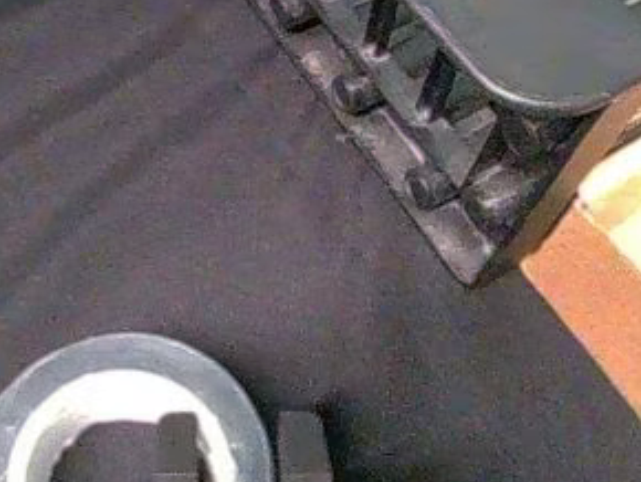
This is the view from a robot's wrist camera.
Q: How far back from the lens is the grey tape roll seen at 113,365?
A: 185 mm from the camera.
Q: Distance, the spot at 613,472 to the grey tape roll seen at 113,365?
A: 110 mm
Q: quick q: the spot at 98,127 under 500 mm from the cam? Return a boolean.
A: True
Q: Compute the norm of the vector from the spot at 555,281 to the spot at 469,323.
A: Roughly 22 mm.
